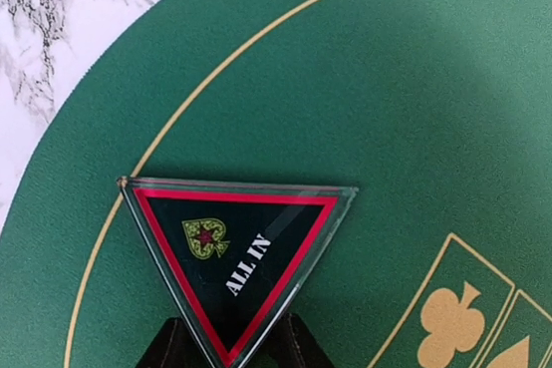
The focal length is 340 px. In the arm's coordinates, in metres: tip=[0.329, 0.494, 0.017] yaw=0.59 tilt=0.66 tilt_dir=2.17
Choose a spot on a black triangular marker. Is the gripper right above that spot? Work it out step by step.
Black triangular marker: at (235, 246)
Where the gripper would land: (232, 333)
Gap right in the image: about 0.001 m
Gap up in the image: about 0.027 m
Image right, in the arm's axes = (cos(yaw), sin(yaw)) = (cos(0.59), sin(0.59)) = (0.831, 0.556)
Image up, in the arm's axes = (-sin(yaw), cos(yaw)) = (-0.556, 0.831)
Move = gap right * image right + gap up * image up = 0.001 * (0.831, 0.556) + 0.027 * (-0.556, 0.831) = (-0.014, 0.023) m
Goal = tip + move = (0.329, 0.494) + (-0.014, 0.023) = (0.315, 0.517) m
Distance to move = sqrt((-0.014)^2 + 0.023^2) = 0.027 m
Lined up (within 0.02 m)? 0.027 >= 0.02, so no
